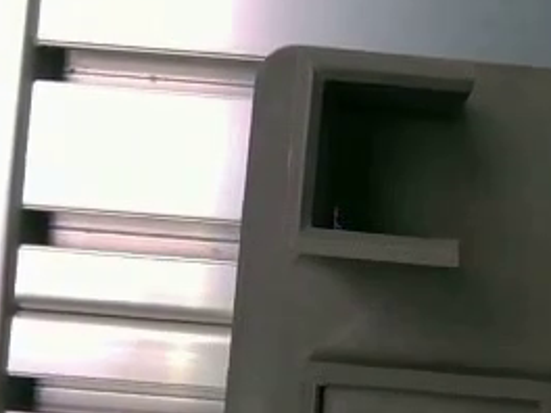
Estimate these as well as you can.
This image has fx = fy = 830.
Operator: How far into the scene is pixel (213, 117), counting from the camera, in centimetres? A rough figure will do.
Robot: 20 centimetres
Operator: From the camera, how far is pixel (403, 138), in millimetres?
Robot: 190 millimetres
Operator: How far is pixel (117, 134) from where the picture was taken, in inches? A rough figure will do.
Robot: 8 inches
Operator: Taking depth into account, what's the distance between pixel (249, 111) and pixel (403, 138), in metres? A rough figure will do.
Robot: 0.04 metres
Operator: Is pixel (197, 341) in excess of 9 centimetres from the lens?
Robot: Yes
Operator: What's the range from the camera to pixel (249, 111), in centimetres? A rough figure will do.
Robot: 20 centimetres
